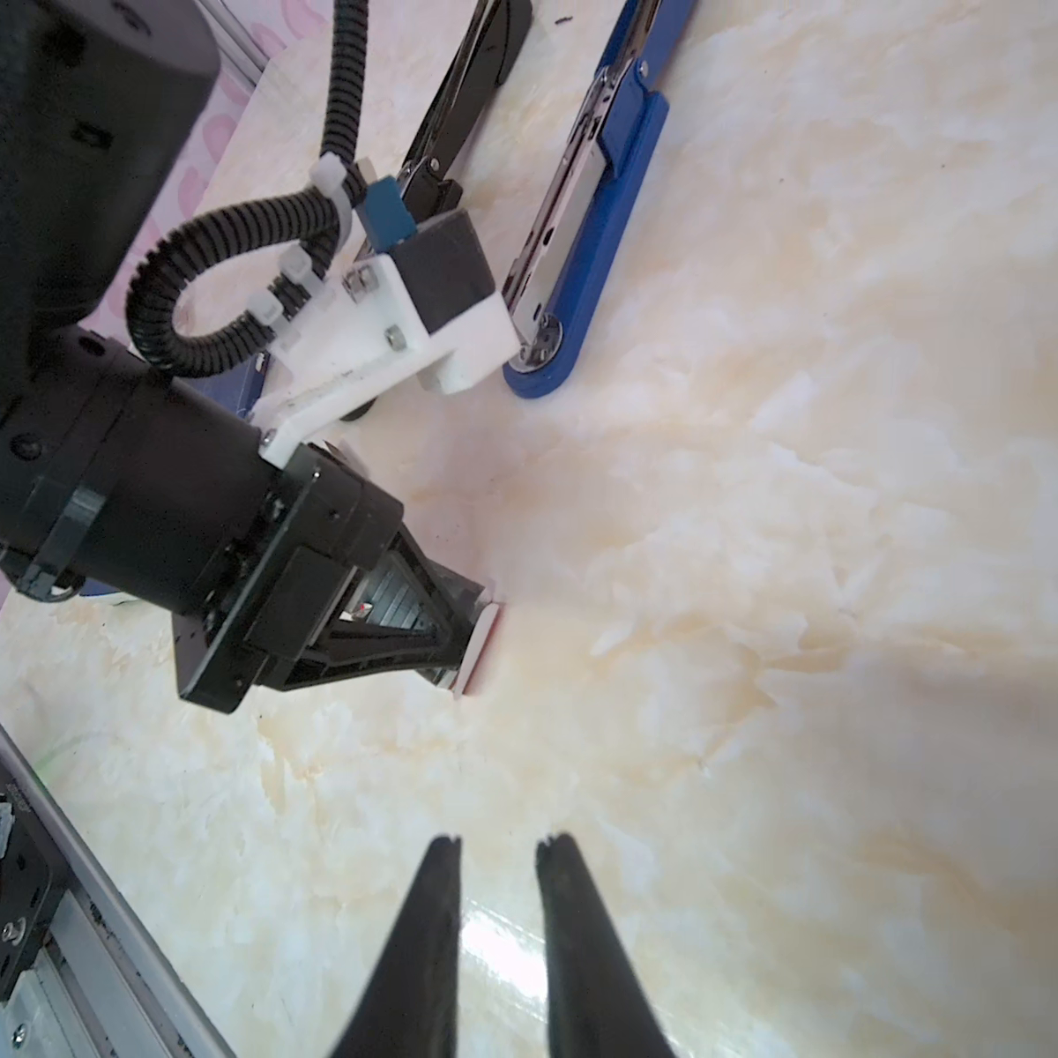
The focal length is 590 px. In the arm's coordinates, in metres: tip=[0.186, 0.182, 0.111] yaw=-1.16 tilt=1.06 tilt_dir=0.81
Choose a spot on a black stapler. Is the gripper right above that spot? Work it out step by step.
Black stapler: at (468, 81)
Spot straight below the gripper: (695, 857)
Offset right in the picture ≈ -0.066 m
Offset up in the picture ≈ 0.391 m
Picture right, in the arm's axes = (cos(yaw), sin(yaw)) = (cos(-1.16), sin(-1.16)) = (0.399, -0.917)
Picture up, in the arm's axes = (-sin(yaw), cos(yaw)) = (0.917, 0.399)
Move = offset right × picture right + offset up × picture up = -0.066 × (0.399, -0.917) + 0.391 × (0.917, 0.399) = (0.332, 0.217) m
Target = tip + move = (0.186, 0.182) + (0.332, 0.217) = (0.518, 0.399) m
Length of the move = √(0.332² + 0.217²) = 0.397 m
Lined up (within 0.02 m)? 0.397 ≥ 0.02, so no
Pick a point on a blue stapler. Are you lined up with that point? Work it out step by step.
Blue stapler: at (600, 209)
Spot straight below the gripper: (695, 857)
Offset right in the picture ≈ -0.001 m
Offset up in the picture ≈ 0.250 m
Picture right, in the arm's axes = (cos(yaw), sin(yaw)) = (cos(-1.16), sin(-1.16)) = (0.399, -0.917)
Picture up, in the arm's axes = (-sin(yaw), cos(yaw)) = (0.917, 0.399)
Move = offset right × picture right + offset up × picture up = -0.001 × (0.399, -0.917) + 0.250 × (0.917, 0.399) = (0.229, 0.101) m
Target = tip + move = (0.186, 0.182) + (0.229, 0.101) = (0.415, 0.283) m
Length of the move = √(0.229² + 0.101²) = 0.250 m
Lined up (within 0.02 m)? 0.250 ≥ 0.02, so no
